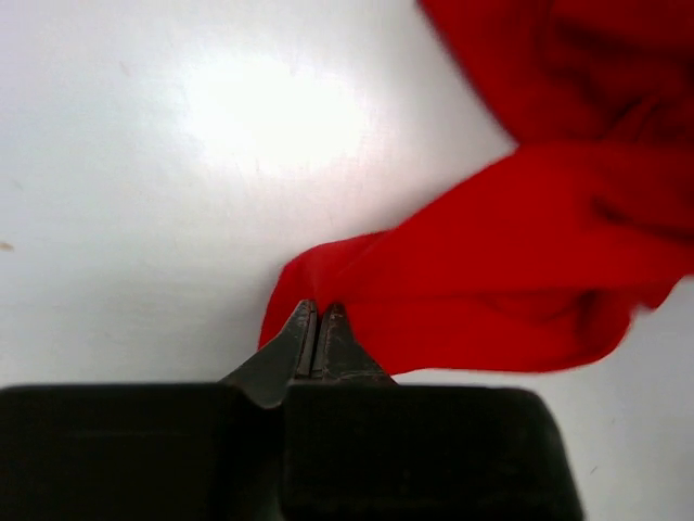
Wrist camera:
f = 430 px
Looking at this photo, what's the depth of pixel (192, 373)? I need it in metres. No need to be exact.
0.23 metres
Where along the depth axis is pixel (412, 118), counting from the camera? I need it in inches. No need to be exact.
9 inches
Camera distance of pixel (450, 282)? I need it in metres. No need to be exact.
0.23 metres
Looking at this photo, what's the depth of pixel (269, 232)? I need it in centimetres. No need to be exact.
23 centimetres
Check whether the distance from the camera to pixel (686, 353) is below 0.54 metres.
yes
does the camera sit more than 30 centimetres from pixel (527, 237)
no
